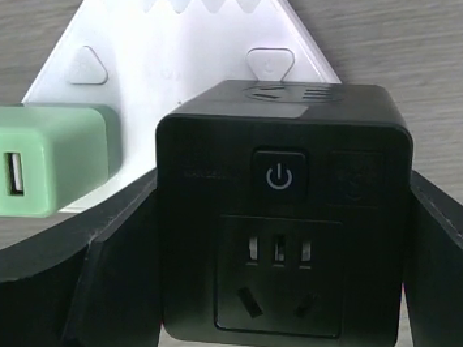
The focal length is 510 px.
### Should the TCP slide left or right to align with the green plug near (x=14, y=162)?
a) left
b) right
a

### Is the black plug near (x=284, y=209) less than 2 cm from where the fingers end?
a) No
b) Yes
a

